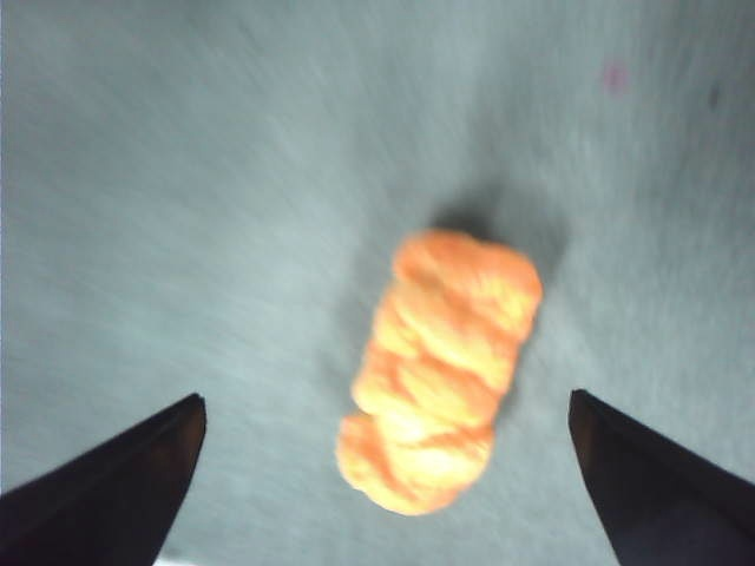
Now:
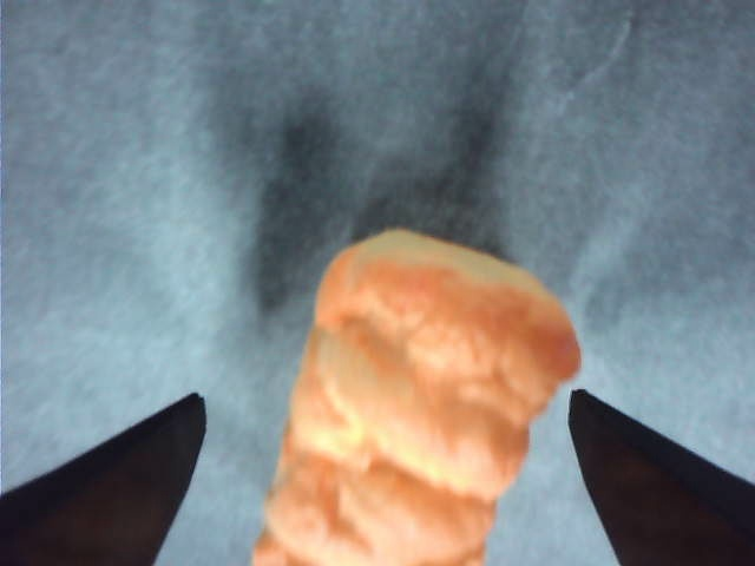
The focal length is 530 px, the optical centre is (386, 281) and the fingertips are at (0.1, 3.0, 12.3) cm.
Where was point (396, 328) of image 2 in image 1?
[439, 269]
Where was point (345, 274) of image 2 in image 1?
[414, 244]
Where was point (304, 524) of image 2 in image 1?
[377, 384]
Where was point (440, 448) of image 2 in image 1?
[457, 331]
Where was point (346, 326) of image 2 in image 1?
[411, 272]
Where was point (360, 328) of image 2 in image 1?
[419, 272]
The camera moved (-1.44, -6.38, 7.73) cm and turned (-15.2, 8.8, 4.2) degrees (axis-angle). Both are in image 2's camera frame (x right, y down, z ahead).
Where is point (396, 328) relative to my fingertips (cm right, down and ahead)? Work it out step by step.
Match in image 1: (439, 269)
Lens distortion: small
Corrected for the turn = (439, 269) rotated by (15.2, -8.8, -4.2) degrees = (351, 123)
Shift in y = 123 - 328 = -205 px
Pixels from centre = 123 - 281 = -158 px
Depth = (focal length * move down - pixels from centre * move ahead) / shift = (530 * (-6.38) - (-158) * 7.73) / (-205) = (-3381.4 - (-1221.34)) / (-205) = -2160.06 / (-205) = 10.5 cm
Right of the camera = (x - centre x) * depth / focal length = (396 - 386) * 10.5 / 530 = 0.2 cm
Down from the camera = (y - centre y) * depth / focal length = (328 - 281) * 10.5 / 530 = 0.9 cm
Offset = (right, down, depth) - fingertips = (0.2, 0.9, 10.5) - (0.1, 3.0, 12.3) = (0.1, -2.1, -1.8) cm
Would closing now pinch that exact spot? no
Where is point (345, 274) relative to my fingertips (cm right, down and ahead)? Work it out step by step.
Match in image 1: (414, 244)
Lens distortion: small
Corrected for the turn = (414, 244) rotated by (15.2, -8.8, -4.2) degrees = (323, 97)
Shift in y = 97 - 274 = -177 px
Pixels from centre = 97 - 281 = -184 px
Depth = (focal length * move down - pixels from centre * move ahead) / shift = (530 * (-6.38) - (-184) * 7.73) / (-177) = (-3381.4 - (-1422.32)) / (-177) = -1959.08 / (-177) = 11.1 cm
Right of the camera = (x - centre x) * depth / focal length = (345 - 386) * 11.1 / 530 = -0.9 cm
Down from the camera = (y - centre y) * depth / focal length = (274 - 281) * 11.1 / 530 = -0.1 cm
Offset = (right, down, depth) - fingertips = (-0.9, -0.1, 11.1) - (0.1, 3.0, 12.3) = (-1.0, -3.1, -1.2) cm
Would closing now pinch that exact spot? no
